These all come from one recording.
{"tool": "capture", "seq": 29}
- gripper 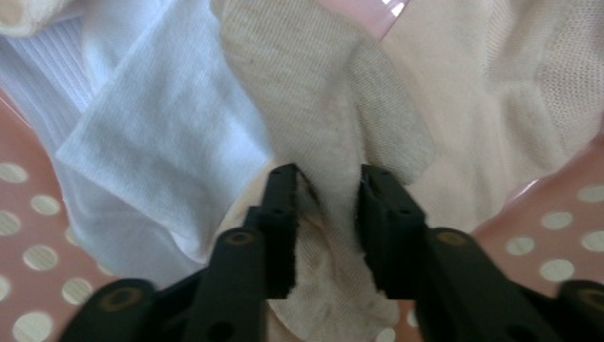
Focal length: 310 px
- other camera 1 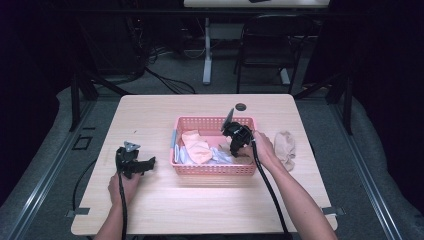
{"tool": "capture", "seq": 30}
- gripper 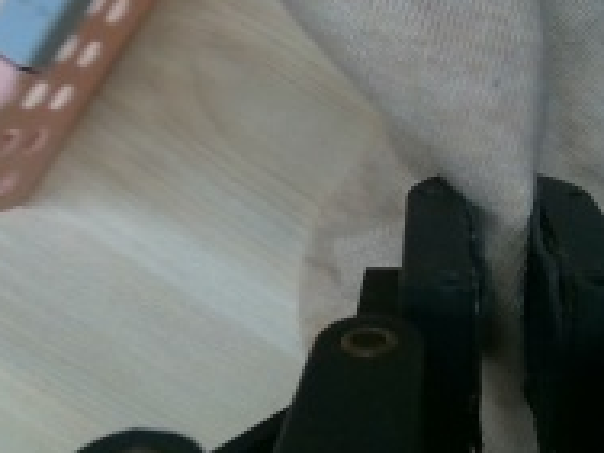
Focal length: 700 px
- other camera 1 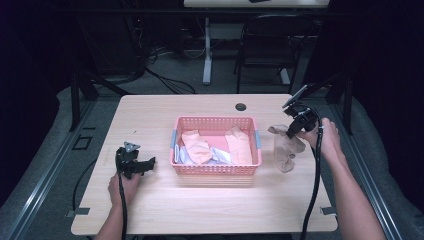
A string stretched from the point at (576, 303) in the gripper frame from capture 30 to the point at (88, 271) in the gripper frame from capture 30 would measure 8 inches.
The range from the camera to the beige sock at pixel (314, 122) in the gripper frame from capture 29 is 3 inches.
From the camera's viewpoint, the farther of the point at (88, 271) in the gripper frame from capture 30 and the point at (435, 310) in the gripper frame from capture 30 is the point at (88, 271) in the gripper frame from capture 30.
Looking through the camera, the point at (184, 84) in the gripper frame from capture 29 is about 4 inches away.
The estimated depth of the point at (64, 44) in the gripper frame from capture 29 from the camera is 4 inches.
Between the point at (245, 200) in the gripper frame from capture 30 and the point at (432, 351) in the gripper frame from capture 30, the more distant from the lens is the point at (245, 200) in the gripper frame from capture 30.
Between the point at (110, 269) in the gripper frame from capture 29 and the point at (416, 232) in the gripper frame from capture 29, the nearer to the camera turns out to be the point at (416, 232) in the gripper frame from capture 29.
